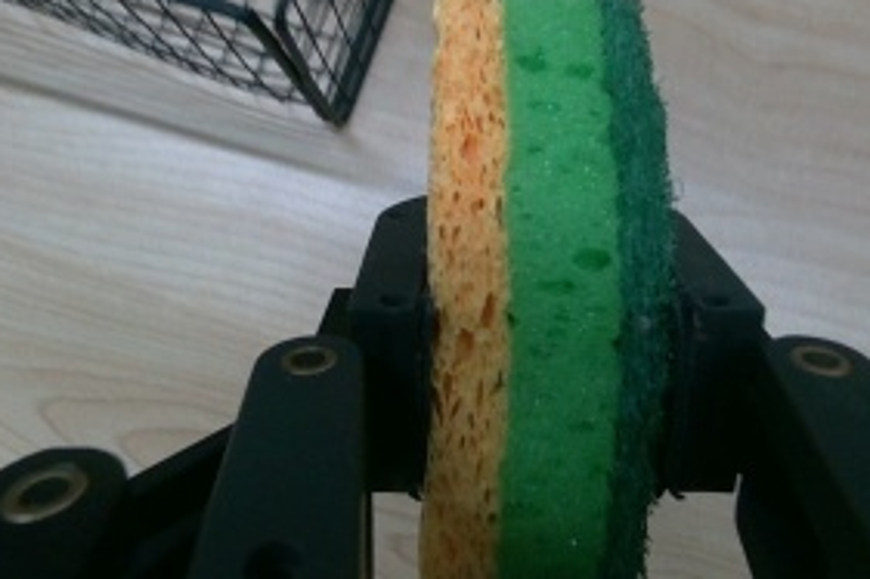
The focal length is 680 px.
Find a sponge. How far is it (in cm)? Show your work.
Location: (549, 196)
Opposite edges: (433, 279), (671, 283)
Apparent size = √((671 − 433)² + (283 − 279)²) = 238 px
True size ≈ 2.7 cm
Depth = focal length × true size ÷ apparent size = 680 × 2.7 ÷ 238 = 7.7 cm
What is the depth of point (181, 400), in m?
0.207
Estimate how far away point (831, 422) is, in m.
0.062
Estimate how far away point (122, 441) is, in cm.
20.5
